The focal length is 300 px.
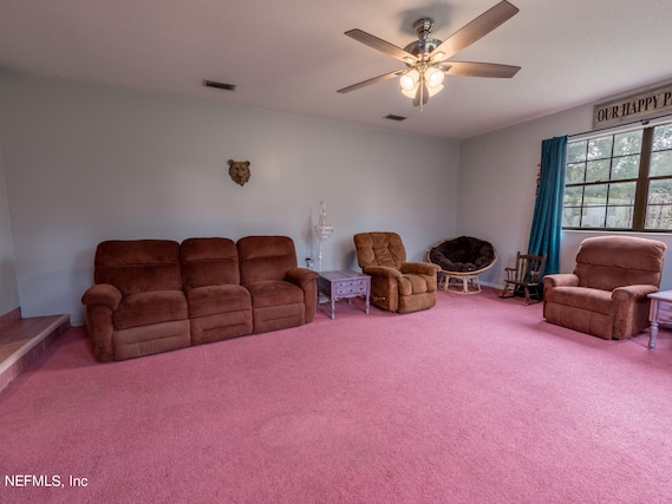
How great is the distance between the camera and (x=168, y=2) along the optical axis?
2.07 meters

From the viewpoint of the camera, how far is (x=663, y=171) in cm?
352

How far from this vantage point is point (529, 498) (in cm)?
133

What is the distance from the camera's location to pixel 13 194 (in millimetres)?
3143

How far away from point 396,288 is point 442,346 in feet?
3.63

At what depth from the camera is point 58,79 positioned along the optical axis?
10.5ft

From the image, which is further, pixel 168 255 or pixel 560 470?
pixel 168 255

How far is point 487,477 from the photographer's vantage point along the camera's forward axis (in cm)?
144

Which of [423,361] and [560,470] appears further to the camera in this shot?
[423,361]

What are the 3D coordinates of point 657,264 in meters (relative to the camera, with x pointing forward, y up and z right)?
(3.17, -0.13, 3.32)

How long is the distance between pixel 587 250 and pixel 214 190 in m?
4.69

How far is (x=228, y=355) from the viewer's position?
2738 mm

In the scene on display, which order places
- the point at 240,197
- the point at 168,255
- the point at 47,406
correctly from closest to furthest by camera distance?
the point at 47,406, the point at 168,255, the point at 240,197

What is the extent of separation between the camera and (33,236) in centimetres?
323

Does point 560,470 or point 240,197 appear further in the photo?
point 240,197

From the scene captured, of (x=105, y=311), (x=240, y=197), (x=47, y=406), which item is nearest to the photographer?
(x=47, y=406)

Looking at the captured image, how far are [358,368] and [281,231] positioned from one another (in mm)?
2483

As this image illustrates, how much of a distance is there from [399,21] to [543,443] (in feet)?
9.52

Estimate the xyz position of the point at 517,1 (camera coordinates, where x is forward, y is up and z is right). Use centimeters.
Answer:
(206, 169, 122)

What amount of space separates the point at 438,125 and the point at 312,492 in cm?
505

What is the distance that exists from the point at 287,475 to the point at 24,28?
11.9 ft

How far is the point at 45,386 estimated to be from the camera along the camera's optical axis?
7.26 ft

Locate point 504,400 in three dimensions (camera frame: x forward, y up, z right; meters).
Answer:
(2.05, -1.00, 1.13)
